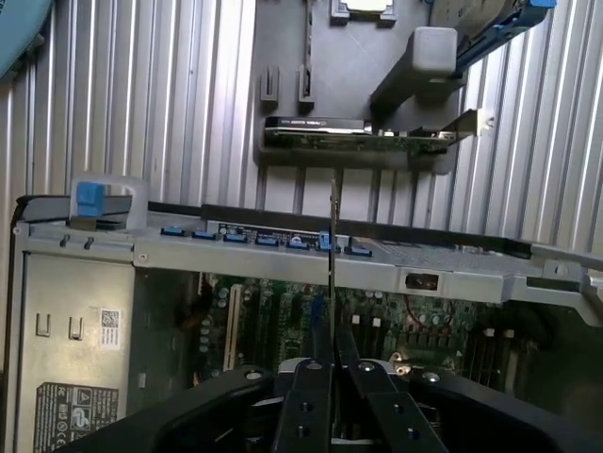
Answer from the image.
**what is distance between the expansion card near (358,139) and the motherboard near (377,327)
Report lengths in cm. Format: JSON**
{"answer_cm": 18.7}

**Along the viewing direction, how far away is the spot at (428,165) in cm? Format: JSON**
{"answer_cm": 38.4}

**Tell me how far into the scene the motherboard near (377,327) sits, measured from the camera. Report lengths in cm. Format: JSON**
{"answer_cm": 37.4}

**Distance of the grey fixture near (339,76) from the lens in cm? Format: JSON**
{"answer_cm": 37.0}

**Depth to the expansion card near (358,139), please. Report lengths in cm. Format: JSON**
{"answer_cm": 31.3}

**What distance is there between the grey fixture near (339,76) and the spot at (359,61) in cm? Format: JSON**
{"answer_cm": 2.5}

